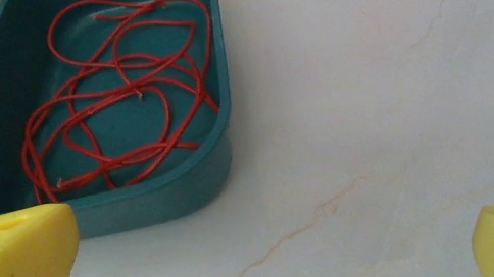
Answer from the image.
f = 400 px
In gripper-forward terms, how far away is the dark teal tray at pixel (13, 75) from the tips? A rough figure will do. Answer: About 19 centimeters.
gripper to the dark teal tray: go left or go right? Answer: Left.
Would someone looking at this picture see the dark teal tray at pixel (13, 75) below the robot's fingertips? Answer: No.
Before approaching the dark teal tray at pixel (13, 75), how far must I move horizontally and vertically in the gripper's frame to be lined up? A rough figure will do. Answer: Left 19 centimeters, down 5 centimeters.
